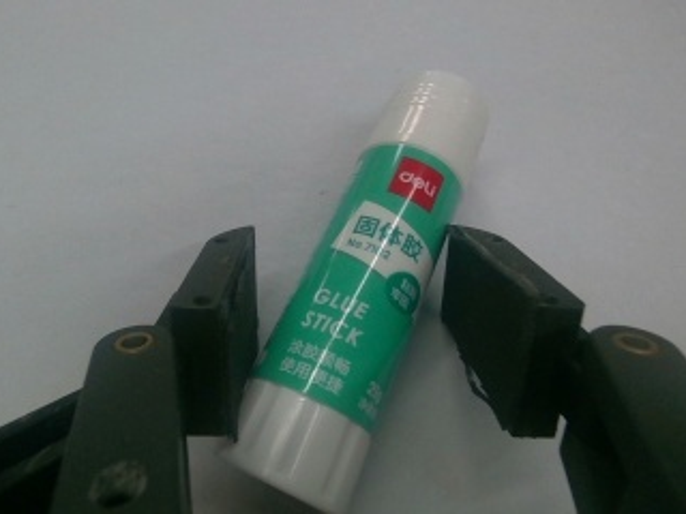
1. I'd like the distance from the camera to the glue stick @ (363,298). [centimeters] Answer in JSON.
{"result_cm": 7.8}
2. closest to cam between point (18,155) and point (421,106)? Answer in JSON.
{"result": "point (421,106)"}
3. Kindly provide the distance between point (577,125) and the glue stick @ (363,298). [centimeters] Answer in JSON.
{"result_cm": 10.2}
4. Estimate the distance from the camera to point (281,407). [centimeters] Answer in JSON.
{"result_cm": 7.2}
5. Estimate how far from the lens point (622,103) is. [centimeters] Answer in JSON.
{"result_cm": 14.6}
6. I want to know how far point (114,93) is from the camera. [centimeters] Answer in JSON.
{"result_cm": 13.8}
